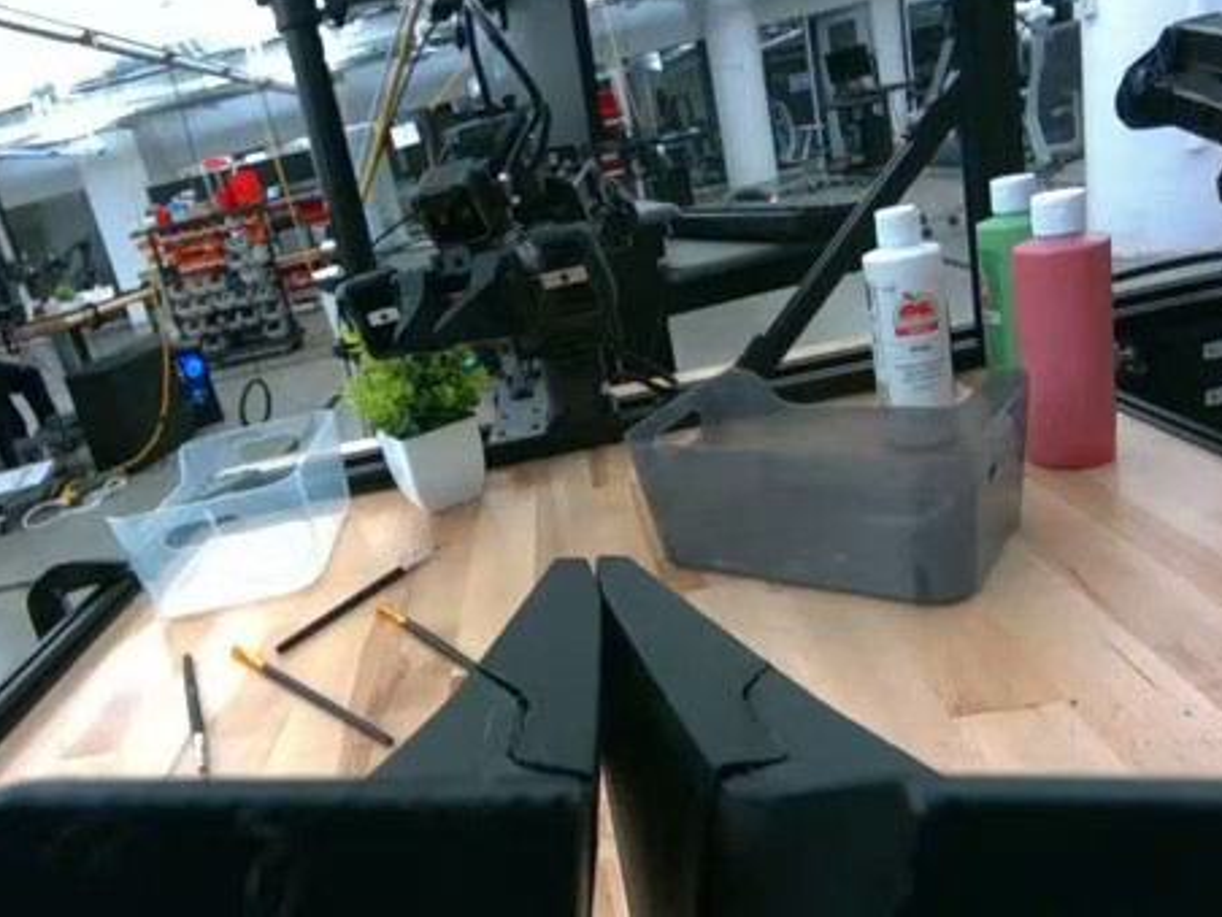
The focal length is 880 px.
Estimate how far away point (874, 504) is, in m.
0.435
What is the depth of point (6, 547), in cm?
357.6
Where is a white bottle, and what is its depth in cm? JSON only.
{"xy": [904, 266], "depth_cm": 53.1}
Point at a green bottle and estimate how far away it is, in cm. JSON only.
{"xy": [996, 312], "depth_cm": 62.1}
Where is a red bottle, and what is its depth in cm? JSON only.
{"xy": [1066, 353], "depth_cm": 52.0}
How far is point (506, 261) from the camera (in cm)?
55.4
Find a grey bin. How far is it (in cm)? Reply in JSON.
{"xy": [858, 499], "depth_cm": 44.1}
